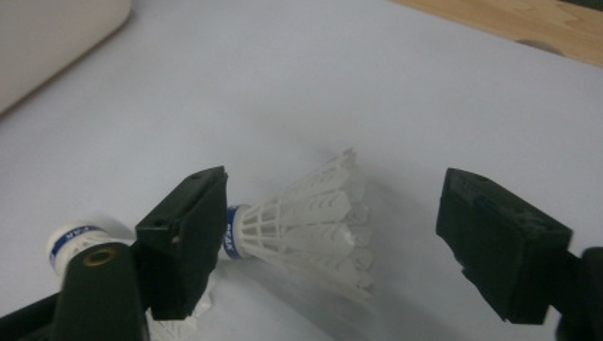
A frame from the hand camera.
Given point [181, 298] and point [73, 170], the farther one from the lens is point [73, 170].
Given point [381, 327] and point [341, 137], the farther one from the lens is point [341, 137].
Given point [398, 79] and point [505, 207], the farther one from the lens is point [398, 79].
The distance between the lens and point [583, 323] is 6.0 centimeters.
Straight-line distance, point [505, 207] to point [398, 79]: 15.6 centimeters.
The distance of point [381, 327] from point [181, 298] is about 10.9 centimeters.
